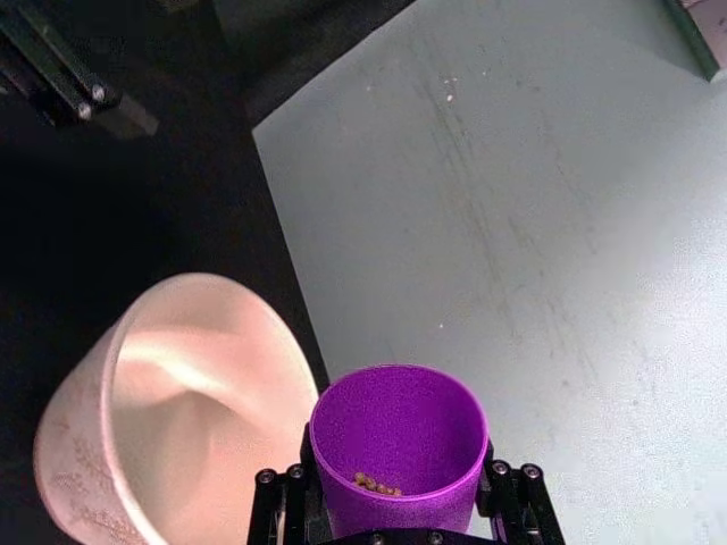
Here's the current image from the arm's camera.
> what depth is the cup at (x=398, y=436) at
I need it in cm. Reply in plain English.
Roughly 16 cm.
> What's the camera's distance to pixel (x=118, y=198) in cm? Reply in plain English.
It's 29 cm away.
> From where this photo was taken, how far away is pixel (x=183, y=195) in cm? Reply in plain English.
About 35 cm from the camera.
> Next: pixel (x=710, y=253) or pixel (x=514, y=28), which is closer to the camera? Reply in plain English.
Pixel (x=710, y=253) is the nearer one.
> Need the closer of pixel (x=77, y=325) and pixel (x=519, y=27) to the camera. Reply in plain English.
Pixel (x=77, y=325) is closest.
> If I'm looking through this camera, how far away is pixel (x=544, y=449) in cm? Reply in plain English.
About 62 cm from the camera.
> what's the real distance the cup at (x=398, y=436) to pixel (x=77, y=325)
I need it in cm. Reply in plain English.
About 18 cm apart.
> How far is pixel (x=710, y=253) located from pixel (x=544, y=449) in cm? Reply in plain English.
I'd say 33 cm.
